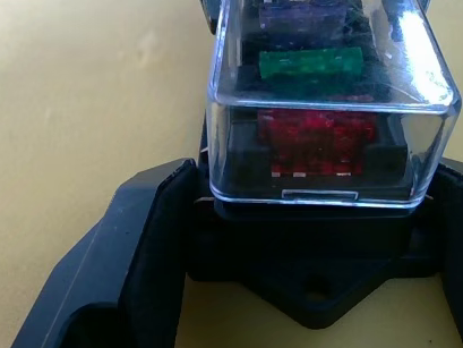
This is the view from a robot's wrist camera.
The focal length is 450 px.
For the red fuse at (313, 142), the width is 1.9cm.
From the viewpoint of this photo, the red fuse at (313, 142) is 8.0cm away.
A straight line from the green fuse at (343, 59) to the red fuse at (313, 142) would be 1.8cm long.
